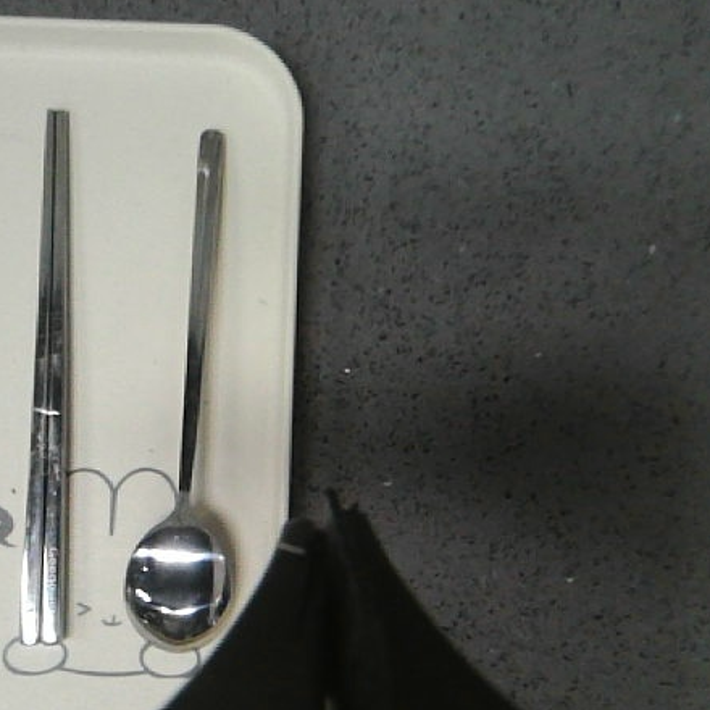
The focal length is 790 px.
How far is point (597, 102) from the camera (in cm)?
30.5
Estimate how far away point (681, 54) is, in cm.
30.7
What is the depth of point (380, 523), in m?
0.286
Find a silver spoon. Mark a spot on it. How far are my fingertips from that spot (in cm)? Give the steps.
Where the fingertips would meet: pixel (334, 580), depth ≈ 11.7 cm
Silver spoon: pixel (178, 573), depth ≈ 27.3 cm
Ahead = object depth - fingertip depth = 27.3 - 11.7 = 15.6 cm
Right of the fingertips ≈ -5.0 cm
Down from the fingertips ≈ 4.1 cm
Distance = sqrt(ahead^2 + right^2 + down^2) = sqrt(15.6^2 + (-5.0)^2 + 4.1^2) = 16.9 cm
